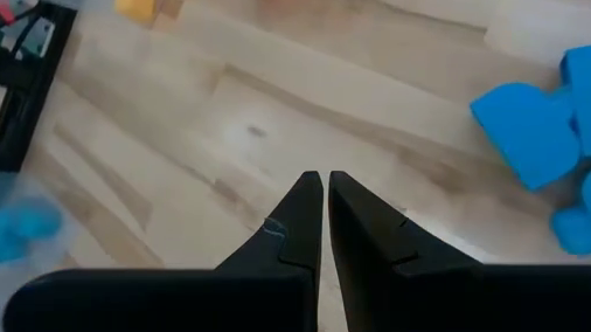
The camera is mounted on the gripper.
What's the real length of the small blue block at pixel 523,120, longest dimension?
Answer:
Approx. 6.2cm.
